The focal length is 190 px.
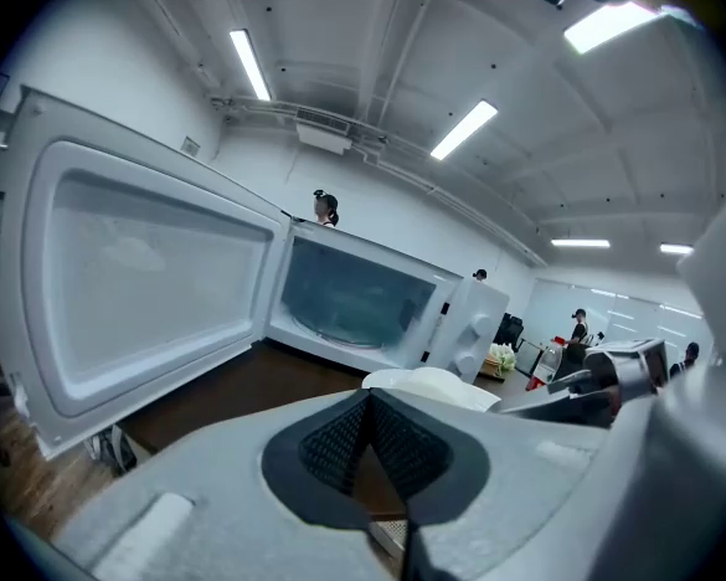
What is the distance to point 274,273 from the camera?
321 mm

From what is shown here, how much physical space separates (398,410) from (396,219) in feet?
12.515

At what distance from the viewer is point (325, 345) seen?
1.152ft

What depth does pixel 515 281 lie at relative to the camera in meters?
3.977

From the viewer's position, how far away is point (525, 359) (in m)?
3.464

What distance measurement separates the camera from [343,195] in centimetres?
340.2

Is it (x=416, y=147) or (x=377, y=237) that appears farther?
(x=377, y=237)

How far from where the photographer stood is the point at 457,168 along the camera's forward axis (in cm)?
288.4

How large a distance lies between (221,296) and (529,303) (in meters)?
6.100

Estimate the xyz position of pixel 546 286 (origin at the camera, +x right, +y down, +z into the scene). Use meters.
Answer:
(4.804, -0.158, 3.675)

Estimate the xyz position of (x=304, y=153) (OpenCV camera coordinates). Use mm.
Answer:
(-1179, -2723, 3207)

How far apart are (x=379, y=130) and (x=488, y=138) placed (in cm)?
181.9

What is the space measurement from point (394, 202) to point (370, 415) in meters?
3.895

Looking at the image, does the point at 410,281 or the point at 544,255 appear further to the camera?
the point at 544,255

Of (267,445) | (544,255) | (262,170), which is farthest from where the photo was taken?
(544,255)

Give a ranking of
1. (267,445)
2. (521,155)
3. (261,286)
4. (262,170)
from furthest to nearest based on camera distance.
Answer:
(262,170) > (521,155) > (261,286) > (267,445)

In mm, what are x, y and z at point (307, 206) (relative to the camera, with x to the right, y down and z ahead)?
(-1071, -1599, 3370)

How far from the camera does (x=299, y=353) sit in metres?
0.370

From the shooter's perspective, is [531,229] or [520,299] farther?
[520,299]

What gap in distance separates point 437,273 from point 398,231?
3483 mm

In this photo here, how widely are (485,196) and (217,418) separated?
4709 mm

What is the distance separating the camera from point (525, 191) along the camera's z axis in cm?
288.9

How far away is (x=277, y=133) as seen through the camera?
3.054 metres
